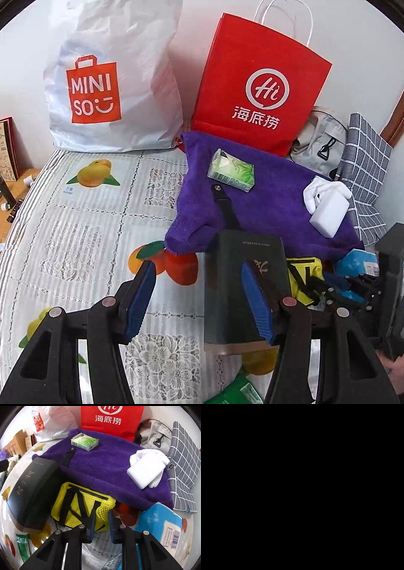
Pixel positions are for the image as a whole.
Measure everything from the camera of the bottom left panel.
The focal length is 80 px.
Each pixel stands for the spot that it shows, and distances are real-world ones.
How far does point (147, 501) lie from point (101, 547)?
107 mm

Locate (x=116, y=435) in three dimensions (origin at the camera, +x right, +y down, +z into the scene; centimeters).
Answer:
(5.5, -21.3, 23.7)

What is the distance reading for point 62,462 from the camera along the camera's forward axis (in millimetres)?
170

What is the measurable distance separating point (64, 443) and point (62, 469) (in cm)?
13.9

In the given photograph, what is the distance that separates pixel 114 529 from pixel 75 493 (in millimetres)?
87

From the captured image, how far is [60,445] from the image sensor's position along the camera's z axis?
178 mm

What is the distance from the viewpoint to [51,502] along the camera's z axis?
113mm

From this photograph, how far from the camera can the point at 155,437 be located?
0.189 metres

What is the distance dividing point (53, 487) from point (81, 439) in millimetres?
171

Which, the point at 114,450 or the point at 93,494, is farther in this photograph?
the point at 114,450

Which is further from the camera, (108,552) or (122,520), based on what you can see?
(122,520)

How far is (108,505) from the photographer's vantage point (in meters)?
0.123

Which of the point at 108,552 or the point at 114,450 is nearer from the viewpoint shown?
the point at 108,552

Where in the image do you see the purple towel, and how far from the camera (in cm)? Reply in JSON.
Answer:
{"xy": [106, 466], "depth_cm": 17.8}

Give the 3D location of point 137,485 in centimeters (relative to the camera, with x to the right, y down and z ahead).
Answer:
(7.3, -1.3, 14.6)

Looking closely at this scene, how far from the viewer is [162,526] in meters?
0.072

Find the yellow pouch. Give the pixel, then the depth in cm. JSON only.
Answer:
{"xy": [80, 506], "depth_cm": 11.9}

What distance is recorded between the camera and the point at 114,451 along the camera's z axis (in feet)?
0.692

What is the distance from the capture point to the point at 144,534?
0.062 metres
